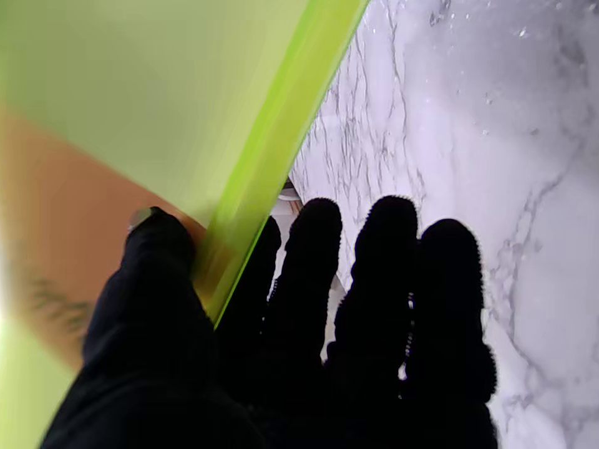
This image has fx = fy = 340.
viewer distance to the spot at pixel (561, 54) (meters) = 0.17
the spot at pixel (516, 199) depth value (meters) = 0.21
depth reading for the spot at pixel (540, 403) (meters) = 0.22
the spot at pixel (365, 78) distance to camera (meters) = 0.35
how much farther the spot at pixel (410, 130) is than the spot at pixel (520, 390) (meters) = 0.06
